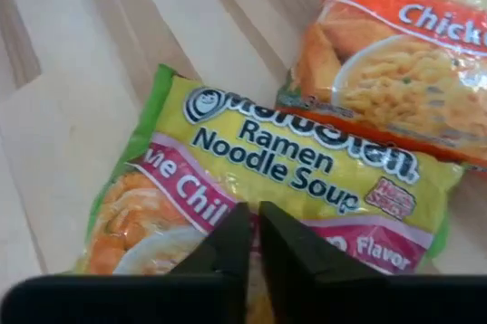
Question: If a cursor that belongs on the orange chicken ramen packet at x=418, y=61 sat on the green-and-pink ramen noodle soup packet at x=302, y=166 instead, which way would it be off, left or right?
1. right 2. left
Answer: 2

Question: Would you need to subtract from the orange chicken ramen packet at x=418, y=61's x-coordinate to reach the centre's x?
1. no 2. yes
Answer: 2

